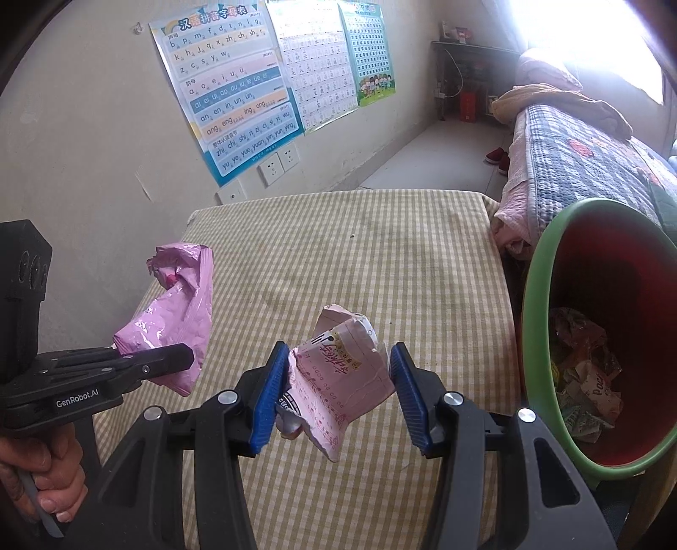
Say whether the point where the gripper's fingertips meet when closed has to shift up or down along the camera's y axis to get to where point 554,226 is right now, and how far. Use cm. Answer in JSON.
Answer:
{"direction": "up", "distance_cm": 8.3}

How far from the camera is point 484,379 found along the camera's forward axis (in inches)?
7.73

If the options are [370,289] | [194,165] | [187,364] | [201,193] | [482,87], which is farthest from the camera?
[482,87]

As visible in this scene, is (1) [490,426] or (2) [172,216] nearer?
(1) [490,426]

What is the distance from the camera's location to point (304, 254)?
342mm

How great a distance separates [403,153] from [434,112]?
753mm

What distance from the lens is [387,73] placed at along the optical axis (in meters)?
1.056

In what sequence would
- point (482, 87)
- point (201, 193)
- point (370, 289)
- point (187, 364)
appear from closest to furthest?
point (187, 364) → point (370, 289) → point (201, 193) → point (482, 87)

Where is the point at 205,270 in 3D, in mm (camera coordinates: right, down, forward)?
(-111, -12, 197)

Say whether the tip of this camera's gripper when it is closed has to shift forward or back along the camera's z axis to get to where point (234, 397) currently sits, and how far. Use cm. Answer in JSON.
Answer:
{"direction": "back", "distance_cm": 5.4}

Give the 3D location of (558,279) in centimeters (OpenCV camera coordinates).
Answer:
(26.0, -0.7, 22.6)

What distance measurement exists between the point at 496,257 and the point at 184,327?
0.328 meters

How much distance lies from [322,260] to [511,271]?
25.2cm

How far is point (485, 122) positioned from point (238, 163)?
2.111 m

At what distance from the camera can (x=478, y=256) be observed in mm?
280

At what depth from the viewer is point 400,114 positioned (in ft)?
4.308

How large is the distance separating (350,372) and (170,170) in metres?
0.714

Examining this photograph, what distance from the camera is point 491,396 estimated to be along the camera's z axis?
18.5 cm

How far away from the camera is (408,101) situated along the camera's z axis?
4.339 ft

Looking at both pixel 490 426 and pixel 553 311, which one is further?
pixel 553 311

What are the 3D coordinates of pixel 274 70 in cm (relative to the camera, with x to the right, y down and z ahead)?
(-21.2, -71.2, 62.0)

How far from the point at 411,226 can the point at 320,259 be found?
0.422 feet

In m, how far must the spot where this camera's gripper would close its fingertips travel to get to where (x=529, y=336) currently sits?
0.128

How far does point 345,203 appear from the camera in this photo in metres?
0.395

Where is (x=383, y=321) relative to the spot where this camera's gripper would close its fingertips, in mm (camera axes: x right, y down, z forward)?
(44, -1, 128)

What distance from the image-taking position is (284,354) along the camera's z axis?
4.28 inches

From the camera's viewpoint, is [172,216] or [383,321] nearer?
[383,321]
